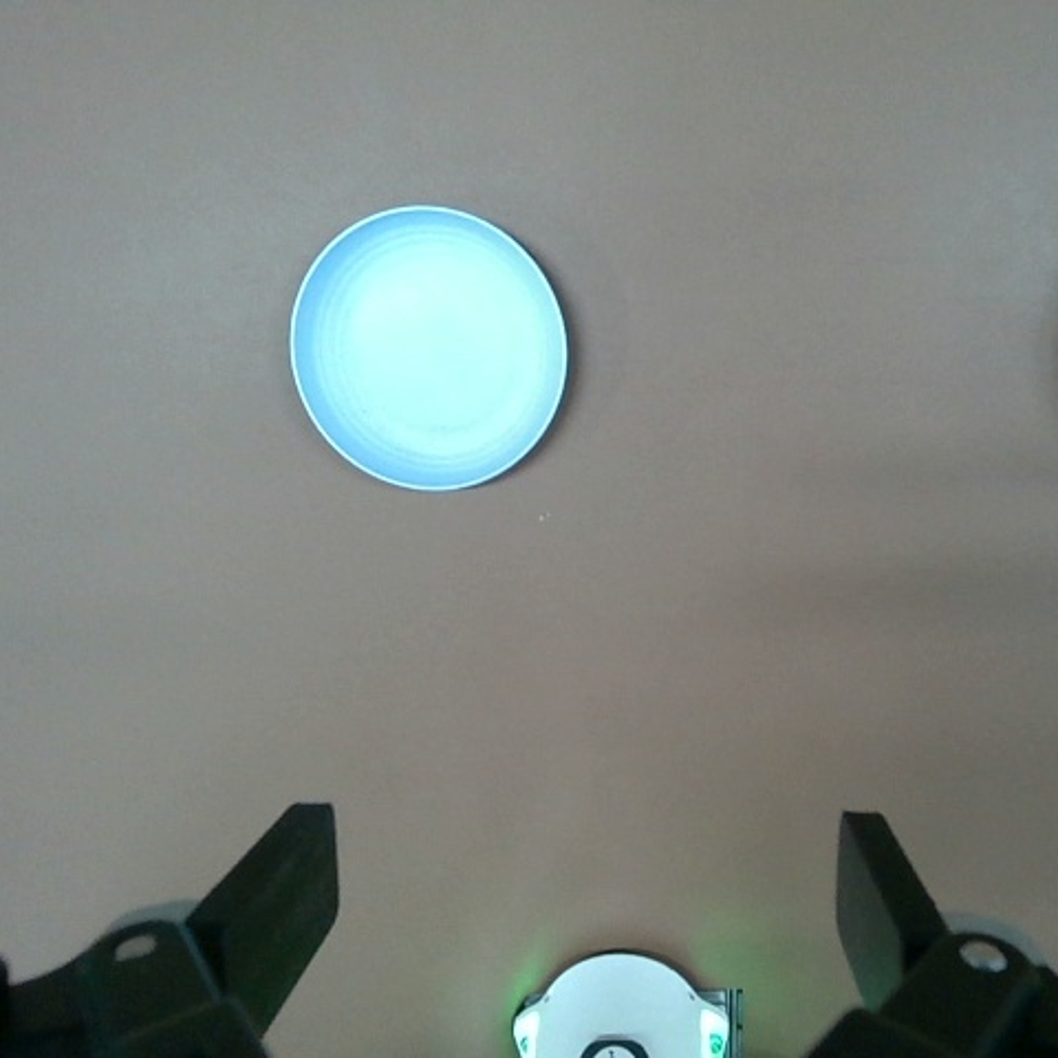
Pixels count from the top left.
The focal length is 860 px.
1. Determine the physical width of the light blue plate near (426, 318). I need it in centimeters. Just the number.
19.9
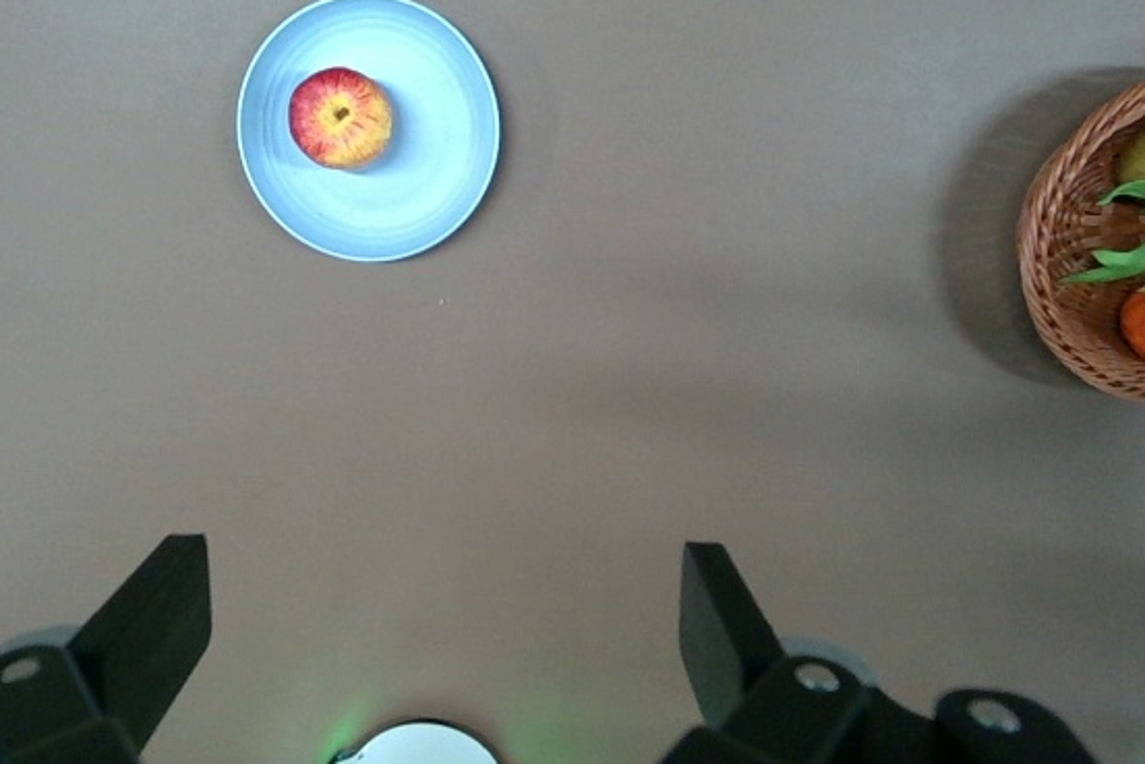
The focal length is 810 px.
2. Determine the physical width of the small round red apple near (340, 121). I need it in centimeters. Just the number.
7.0
